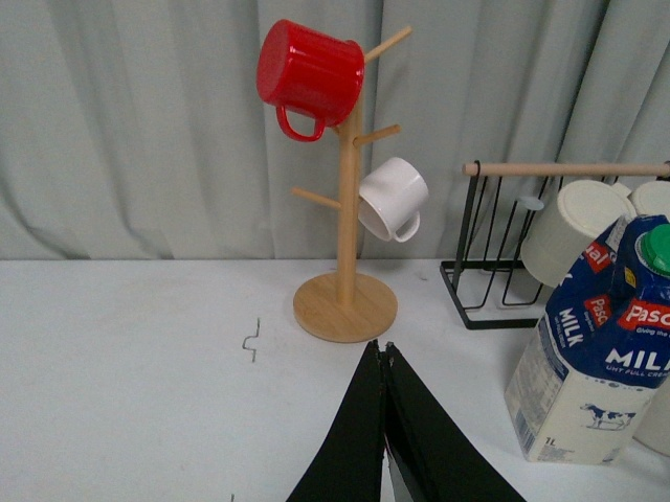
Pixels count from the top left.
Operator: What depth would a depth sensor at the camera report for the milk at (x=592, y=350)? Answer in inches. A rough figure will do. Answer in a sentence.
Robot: The scene depth at the milk at (x=592, y=350) is 11 inches.
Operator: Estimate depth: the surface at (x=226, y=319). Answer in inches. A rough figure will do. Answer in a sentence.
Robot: The distance from the camera to the surface at (x=226, y=319) comes out to 19 inches.
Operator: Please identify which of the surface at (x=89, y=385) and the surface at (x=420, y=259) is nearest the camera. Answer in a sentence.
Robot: Of the surface at (x=89, y=385) and the surface at (x=420, y=259), the shallower in depth is the surface at (x=89, y=385).
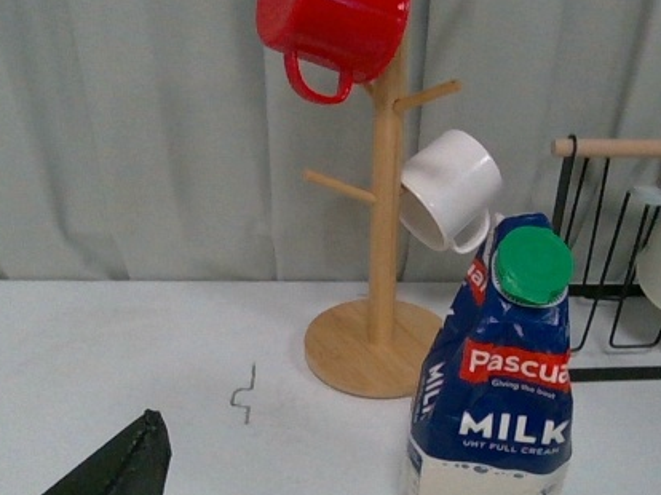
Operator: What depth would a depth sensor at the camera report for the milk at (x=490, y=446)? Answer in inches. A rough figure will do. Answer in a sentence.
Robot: The scene depth at the milk at (x=490, y=446) is 10 inches.
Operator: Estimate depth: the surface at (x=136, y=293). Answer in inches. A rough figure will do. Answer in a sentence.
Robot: The distance from the camera to the surface at (x=136, y=293) comes out to 24 inches.
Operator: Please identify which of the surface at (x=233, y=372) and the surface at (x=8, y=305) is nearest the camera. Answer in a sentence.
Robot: Of the surface at (x=233, y=372) and the surface at (x=8, y=305), the shallower in depth is the surface at (x=233, y=372).
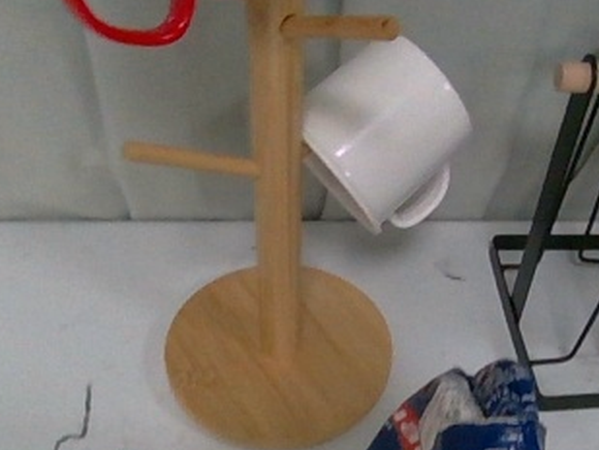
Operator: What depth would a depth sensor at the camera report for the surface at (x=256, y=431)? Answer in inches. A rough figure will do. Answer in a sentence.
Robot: The scene depth at the surface at (x=256, y=431) is 15 inches.
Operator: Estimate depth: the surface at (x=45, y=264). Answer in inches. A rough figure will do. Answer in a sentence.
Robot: The distance from the camera to the surface at (x=45, y=264) comes out to 19 inches.
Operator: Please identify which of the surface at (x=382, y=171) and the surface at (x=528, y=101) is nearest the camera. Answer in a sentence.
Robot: Of the surface at (x=382, y=171) and the surface at (x=528, y=101), the shallower in depth is the surface at (x=382, y=171).
